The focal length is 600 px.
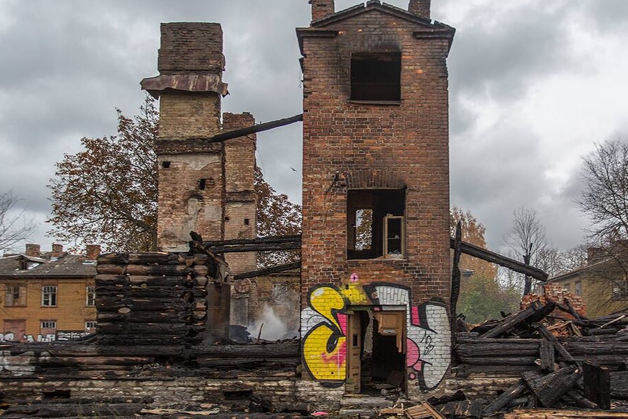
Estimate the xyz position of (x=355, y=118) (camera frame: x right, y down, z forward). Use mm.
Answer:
(906, -1957, 12819)

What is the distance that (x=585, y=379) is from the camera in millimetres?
11446

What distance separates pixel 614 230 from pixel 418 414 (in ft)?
71.8

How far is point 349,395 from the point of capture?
12371 mm

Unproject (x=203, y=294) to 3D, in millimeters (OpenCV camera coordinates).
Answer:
(-2506, 1927, 13766)

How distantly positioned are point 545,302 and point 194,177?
10183 millimetres

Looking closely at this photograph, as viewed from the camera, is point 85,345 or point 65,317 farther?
point 65,317

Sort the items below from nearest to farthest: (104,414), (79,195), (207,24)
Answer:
(104,414) < (207,24) < (79,195)

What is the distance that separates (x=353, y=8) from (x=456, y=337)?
749 cm

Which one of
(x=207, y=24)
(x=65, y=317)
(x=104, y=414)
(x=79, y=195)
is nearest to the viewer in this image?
(x=104, y=414)

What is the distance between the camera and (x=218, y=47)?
17.5 meters

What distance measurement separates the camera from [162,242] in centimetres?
1746

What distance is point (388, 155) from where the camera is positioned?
12740 millimetres

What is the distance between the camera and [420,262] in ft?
40.9

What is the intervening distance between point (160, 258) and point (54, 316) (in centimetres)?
3280

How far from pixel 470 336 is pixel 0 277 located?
37744 millimetres

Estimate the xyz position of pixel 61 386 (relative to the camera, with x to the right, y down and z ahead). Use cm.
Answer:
(-523, 368, 1280)

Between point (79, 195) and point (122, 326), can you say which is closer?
point (122, 326)

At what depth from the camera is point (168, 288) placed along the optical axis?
13.2 meters

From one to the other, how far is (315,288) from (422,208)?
284cm

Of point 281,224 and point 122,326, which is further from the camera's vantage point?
point 281,224

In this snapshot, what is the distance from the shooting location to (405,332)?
12.4m

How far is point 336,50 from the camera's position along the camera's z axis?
42.6ft
